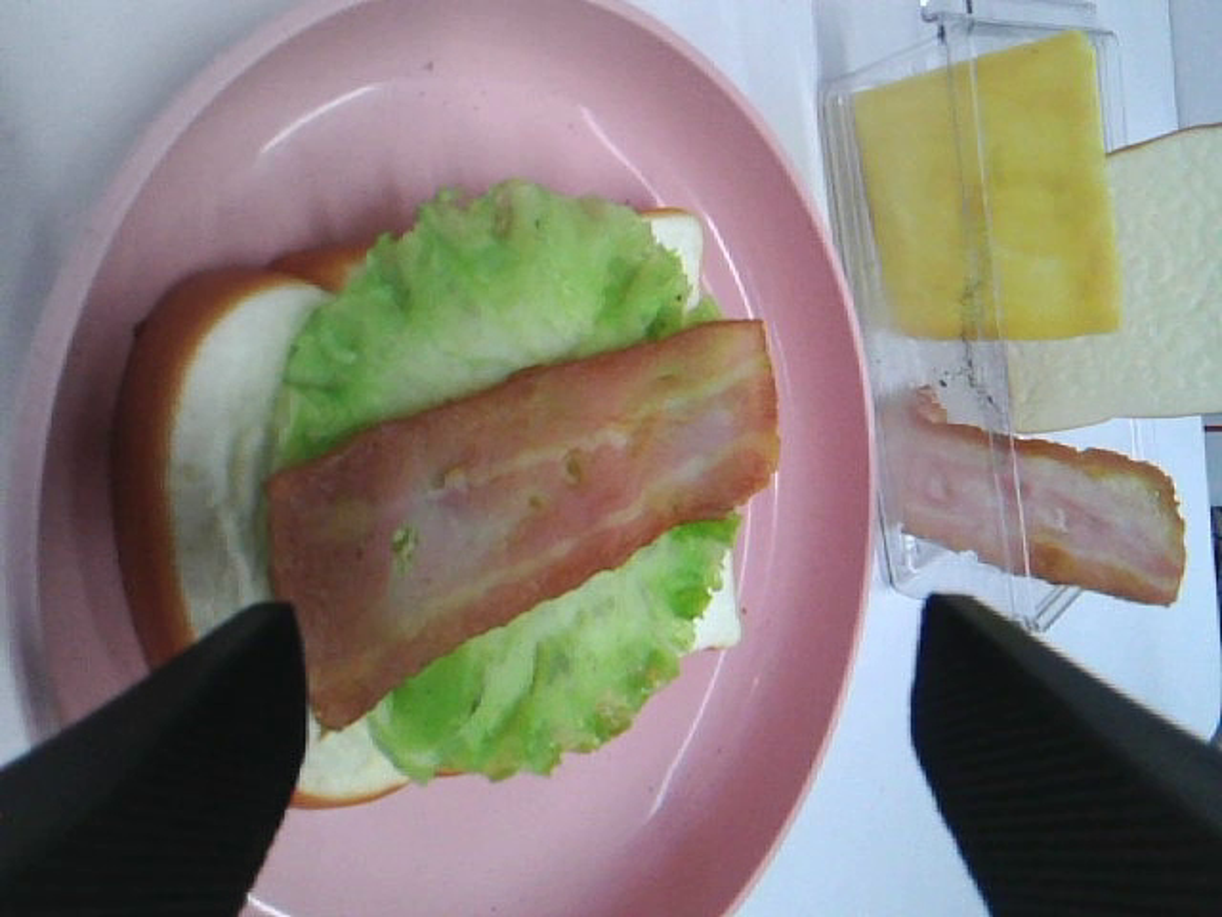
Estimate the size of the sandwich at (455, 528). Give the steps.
Real size: about 10.2 cm
Opposite edges: (410, 232), (494, 778)
Size in pixels = sqrt((494 - 410)^2 + (778 - 232)^2) = 552 px
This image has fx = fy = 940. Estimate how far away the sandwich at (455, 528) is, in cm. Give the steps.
Depth = focal length * real size / size in pixels = 940 * 10.2 / 552 = 17.4 cm
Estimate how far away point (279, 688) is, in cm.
11.1
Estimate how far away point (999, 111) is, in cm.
26.2
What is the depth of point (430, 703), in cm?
16.8
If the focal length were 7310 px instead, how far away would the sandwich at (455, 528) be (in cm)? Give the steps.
Depth = focal length * real size / size in pixels = 7310 * 10.2 / 552 = 135.1 cm
